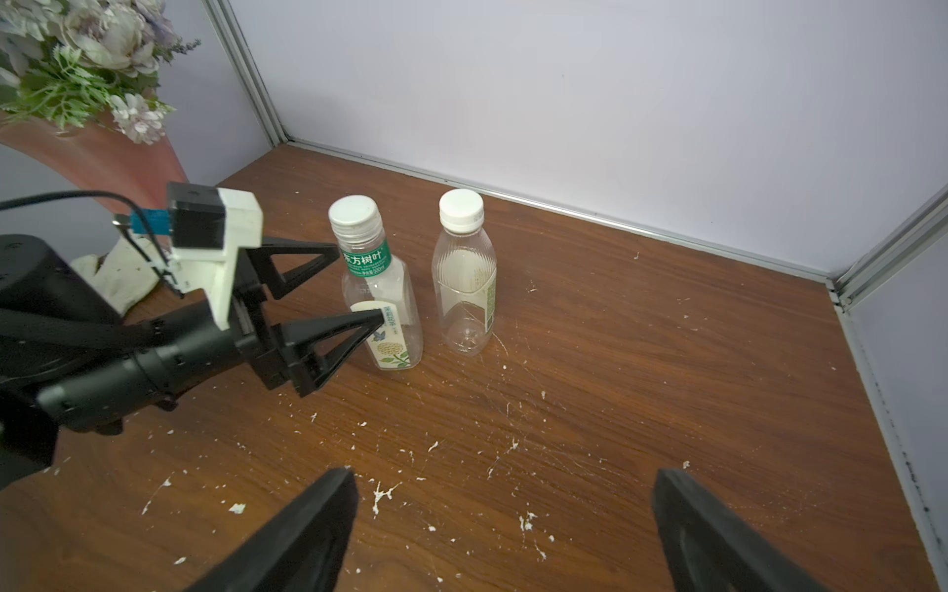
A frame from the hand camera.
Q1. How do I reposition the tool tip sideways and up or down so it's aimed at the white cap located at 462,204?
(A) 2.9 centimetres right and 2.3 centimetres down (B) 2.9 centimetres right and 2.3 centimetres up (C) 2.9 centimetres left and 2.3 centimetres down (D) 2.9 centimetres left and 2.3 centimetres up
A1. D

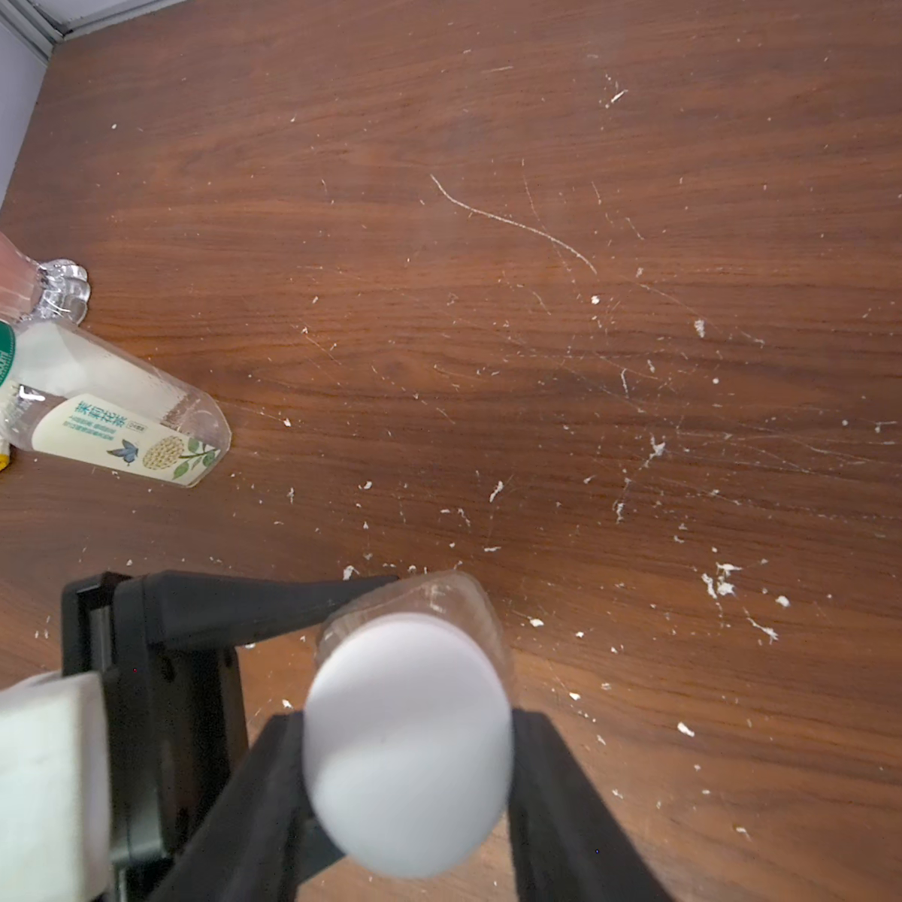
Q2. How do I reposition the tool tip sideways and up or down so it's aimed at the small round white plastic cap located at 408,709?
A2. 0.3 centimetres right and 1.1 centimetres up

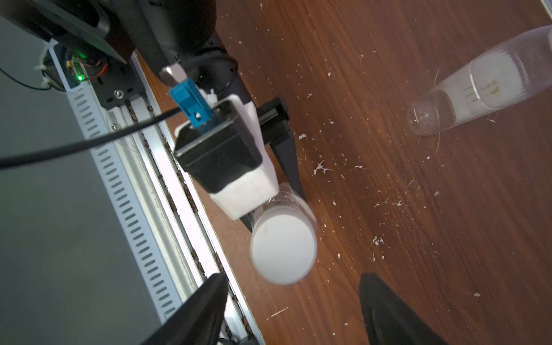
Q3. How do I reposition the tool tip sideways and up or down so it's aimed at the white cap located at 284,236?
A3. 0.1 centimetres left and 0.9 centimetres up

